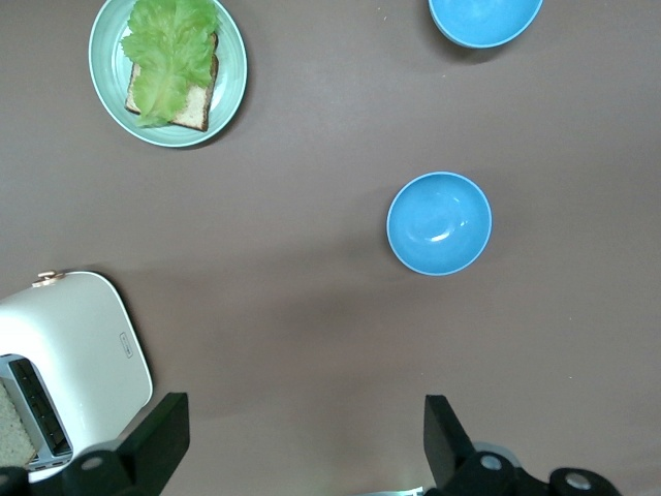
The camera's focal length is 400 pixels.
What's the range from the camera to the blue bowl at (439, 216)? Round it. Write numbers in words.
Fifty-five centimetres.

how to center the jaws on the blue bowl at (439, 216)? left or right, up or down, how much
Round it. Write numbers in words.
Fifteen centimetres right and eight centimetres up.

